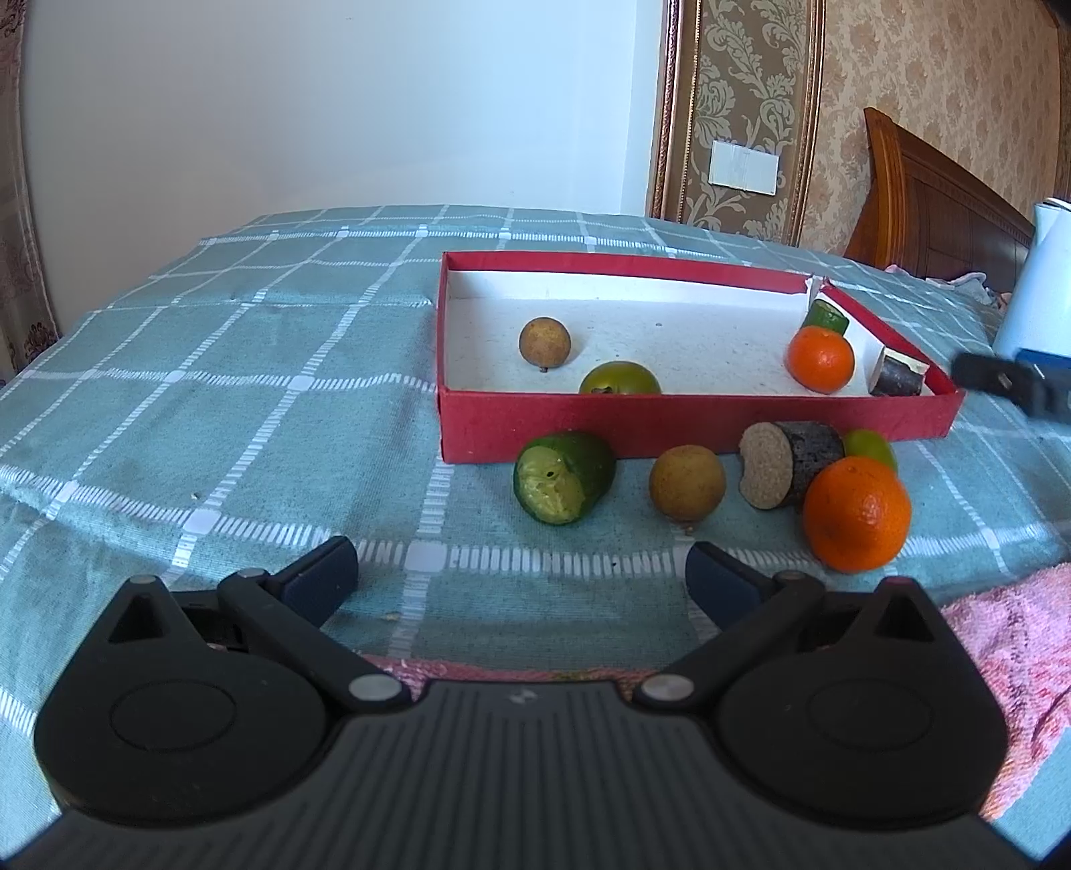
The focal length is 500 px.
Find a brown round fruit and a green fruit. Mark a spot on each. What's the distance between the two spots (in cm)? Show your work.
Brown round fruit: pixel (686, 481), depth ≈ 16.7 cm
Green fruit: pixel (563, 472), depth ≈ 16.3 cm
Gap in the image plane ≈ 4.4 cm
Depth gap = 16.7 - 16.3 = 0.4 cm
Distance = √(gap in the image plane² + depth gap²) = √(4.4² + 0.4²) = 4.4 cm
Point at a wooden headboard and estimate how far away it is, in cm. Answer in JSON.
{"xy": [928, 219], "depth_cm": 92.1}
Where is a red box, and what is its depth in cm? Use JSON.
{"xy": [496, 403], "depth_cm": 17.9}
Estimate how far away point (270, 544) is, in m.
0.15
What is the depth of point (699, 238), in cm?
58.9
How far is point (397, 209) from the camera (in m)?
0.62
